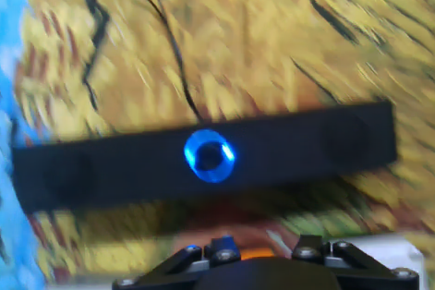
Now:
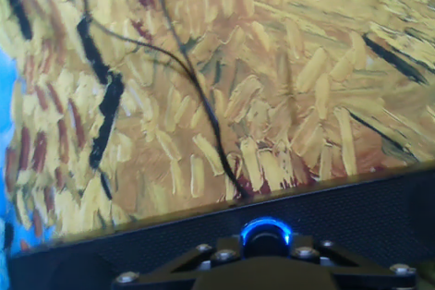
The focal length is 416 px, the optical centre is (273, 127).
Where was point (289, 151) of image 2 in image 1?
[241, 88]
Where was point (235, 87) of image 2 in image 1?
[201, 29]
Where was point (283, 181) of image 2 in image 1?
[234, 112]
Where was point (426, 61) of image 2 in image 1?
[359, 24]
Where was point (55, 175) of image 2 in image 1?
[54, 87]
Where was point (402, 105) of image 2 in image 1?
[336, 59]
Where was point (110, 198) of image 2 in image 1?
[96, 110]
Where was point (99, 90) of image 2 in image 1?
[91, 22]
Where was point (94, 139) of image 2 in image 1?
[86, 64]
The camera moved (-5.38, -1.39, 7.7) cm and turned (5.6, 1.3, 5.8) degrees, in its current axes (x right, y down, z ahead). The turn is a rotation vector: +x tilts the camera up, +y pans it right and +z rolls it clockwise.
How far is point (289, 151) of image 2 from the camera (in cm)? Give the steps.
In image 1: (241, 88)
Lens distortion: small
Without the rotation = (241, 88) rotated by (-5.6, -1.3, -5.8) degrees = (230, 133)
Disparity in x = 230 − 289 = -59 px
Pixels from centre = 230 − 273 = -43 px
Depth = (focal length × move right − pixels from centre × move ahead) / disparity = (416 × (-5.38) − (-43) × 7.7) / (-59) = (-2238.08 − (-331.1)) / (-59) = -1906.98 / (-59) = 32.3 cm
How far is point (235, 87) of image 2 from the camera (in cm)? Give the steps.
In image 1: (201, 29)
Lens distortion: small
Without the rotation = (201, 29) rotated by (-5.6, -1.3, -5.8) degrees = (185, 79)
Disparity in x = 185 − 235 = -50 px
Pixels from centre = 185 − 273 = -88 px
Depth = (focal length × move right − pixels from centre × move ahead) / disparity = (416 × (-5.38) − (-88) × 7.7) / (-50) = (-2238.08 − (-677.6)) / (-50) = -1560.48 / (-50) = 31.2 cm
